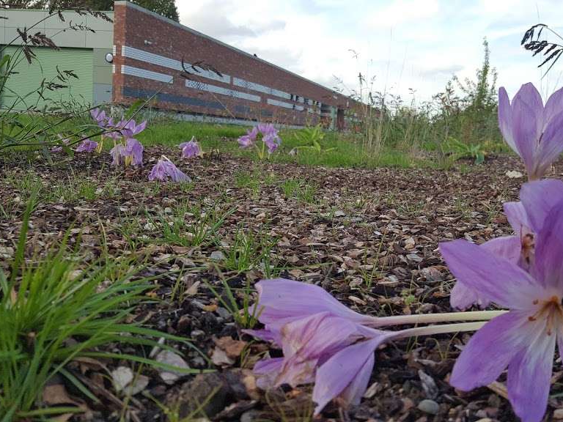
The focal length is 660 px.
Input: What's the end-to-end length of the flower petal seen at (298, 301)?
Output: 1.8 in.
